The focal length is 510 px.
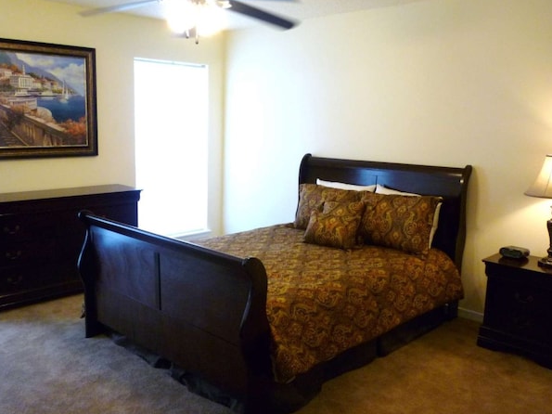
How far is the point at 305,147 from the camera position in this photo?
16.5 ft

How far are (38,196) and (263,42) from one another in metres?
2.67

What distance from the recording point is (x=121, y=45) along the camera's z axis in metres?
4.86

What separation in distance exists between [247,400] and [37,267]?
2.41 meters

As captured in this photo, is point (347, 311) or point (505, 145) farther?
point (505, 145)

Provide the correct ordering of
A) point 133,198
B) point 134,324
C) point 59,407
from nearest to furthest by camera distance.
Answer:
point 59,407, point 134,324, point 133,198

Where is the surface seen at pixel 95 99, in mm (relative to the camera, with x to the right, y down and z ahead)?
(-1671, -990, 4712)

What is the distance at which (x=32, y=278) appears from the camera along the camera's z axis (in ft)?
13.2

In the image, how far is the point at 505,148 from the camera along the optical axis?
3.74m

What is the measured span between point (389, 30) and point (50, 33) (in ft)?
9.44

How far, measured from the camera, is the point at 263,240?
390cm

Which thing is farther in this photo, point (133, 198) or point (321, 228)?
point (133, 198)

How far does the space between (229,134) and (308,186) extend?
5.58 feet

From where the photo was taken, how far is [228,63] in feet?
18.6

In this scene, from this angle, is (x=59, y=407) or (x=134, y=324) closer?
(x=59, y=407)

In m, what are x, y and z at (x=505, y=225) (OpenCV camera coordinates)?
(1.70, 0.13, 3.80)

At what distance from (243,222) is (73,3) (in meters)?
2.74

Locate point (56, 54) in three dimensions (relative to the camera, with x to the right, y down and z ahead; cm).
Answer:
(-189, -131, 439)

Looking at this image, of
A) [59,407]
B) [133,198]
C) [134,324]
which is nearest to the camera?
[59,407]

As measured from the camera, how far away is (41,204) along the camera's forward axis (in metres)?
3.99

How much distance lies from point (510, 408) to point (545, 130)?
190cm

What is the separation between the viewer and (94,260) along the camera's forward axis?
3462 millimetres

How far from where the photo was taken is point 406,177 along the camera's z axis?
4170 millimetres
